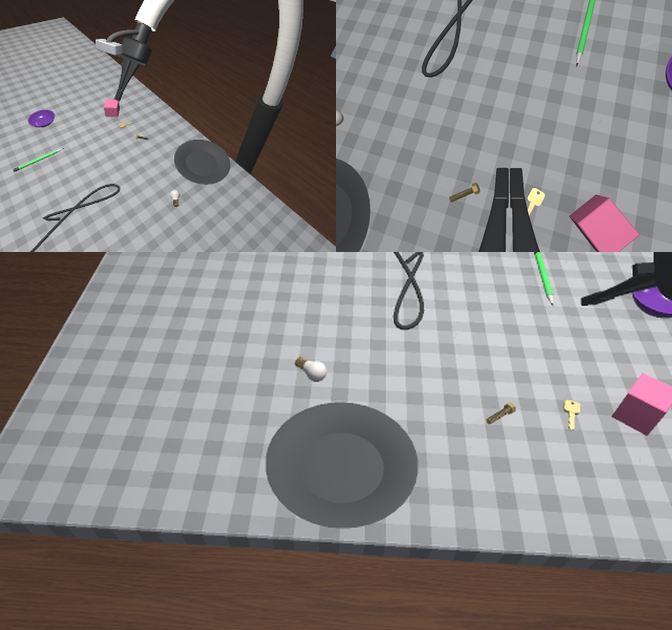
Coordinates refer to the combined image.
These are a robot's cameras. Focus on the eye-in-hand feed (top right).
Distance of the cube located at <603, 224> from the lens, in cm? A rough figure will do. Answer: approx. 21 centimetres
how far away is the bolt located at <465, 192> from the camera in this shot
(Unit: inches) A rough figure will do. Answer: approx. 11 inches
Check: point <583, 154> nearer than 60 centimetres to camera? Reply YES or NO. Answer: YES
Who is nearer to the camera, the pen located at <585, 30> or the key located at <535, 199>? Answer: the key
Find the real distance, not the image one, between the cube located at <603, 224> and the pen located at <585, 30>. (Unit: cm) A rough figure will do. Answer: approx. 26 centimetres
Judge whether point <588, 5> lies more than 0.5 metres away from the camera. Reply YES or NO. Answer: NO
